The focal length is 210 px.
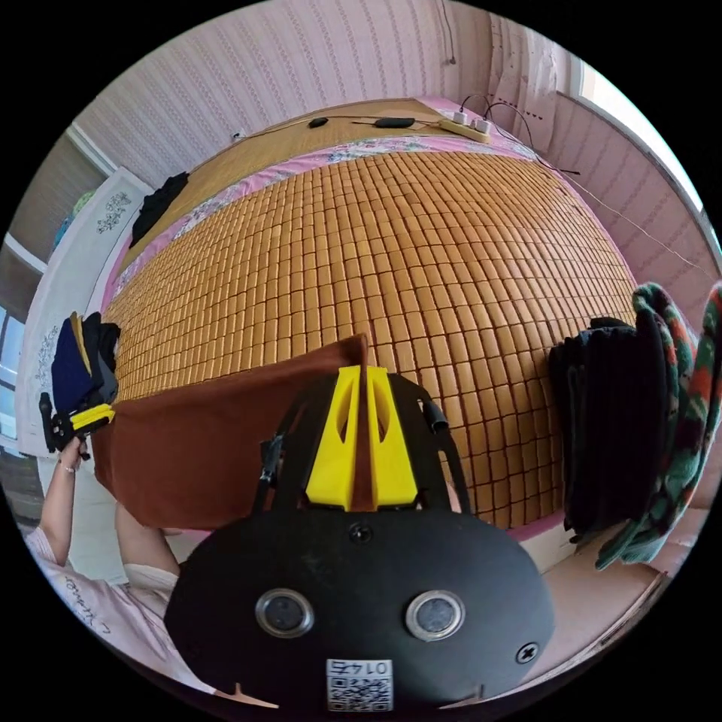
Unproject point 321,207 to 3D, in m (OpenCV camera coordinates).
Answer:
(-0.085, -0.349, 0.379)

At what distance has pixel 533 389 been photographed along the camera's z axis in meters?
0.23

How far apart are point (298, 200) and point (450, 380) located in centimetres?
51.7

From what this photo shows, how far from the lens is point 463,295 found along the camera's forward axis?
11.10 inches

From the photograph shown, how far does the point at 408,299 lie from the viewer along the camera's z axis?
0.29 metres

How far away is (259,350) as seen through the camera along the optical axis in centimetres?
32.0

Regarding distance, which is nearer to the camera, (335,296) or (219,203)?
(335,296)

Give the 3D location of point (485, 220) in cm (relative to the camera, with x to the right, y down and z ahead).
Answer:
(24.0, -28.3, 30.4)

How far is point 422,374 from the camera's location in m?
0.27

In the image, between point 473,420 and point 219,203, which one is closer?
point 473,420

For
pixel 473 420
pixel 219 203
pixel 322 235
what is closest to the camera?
pixel 473 420

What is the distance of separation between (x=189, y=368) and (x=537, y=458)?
623mm

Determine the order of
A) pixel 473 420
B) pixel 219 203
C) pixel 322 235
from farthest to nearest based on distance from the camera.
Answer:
pixel 219 203 → pixel 322 235 → pixel 473 420

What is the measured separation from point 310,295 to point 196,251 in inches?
18.33

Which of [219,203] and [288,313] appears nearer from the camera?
[288,313]

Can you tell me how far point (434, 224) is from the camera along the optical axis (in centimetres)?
31.9

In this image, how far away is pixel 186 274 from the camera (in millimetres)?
428

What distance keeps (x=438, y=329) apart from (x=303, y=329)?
0.649 ft

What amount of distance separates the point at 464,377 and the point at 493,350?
0.06m

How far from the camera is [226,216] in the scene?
45.7 centimetres

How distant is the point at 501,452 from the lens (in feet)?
0.74

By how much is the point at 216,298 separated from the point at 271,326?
7.21 inches

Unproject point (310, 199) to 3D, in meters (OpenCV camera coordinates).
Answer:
(-0.118, -0.396, 0.395)
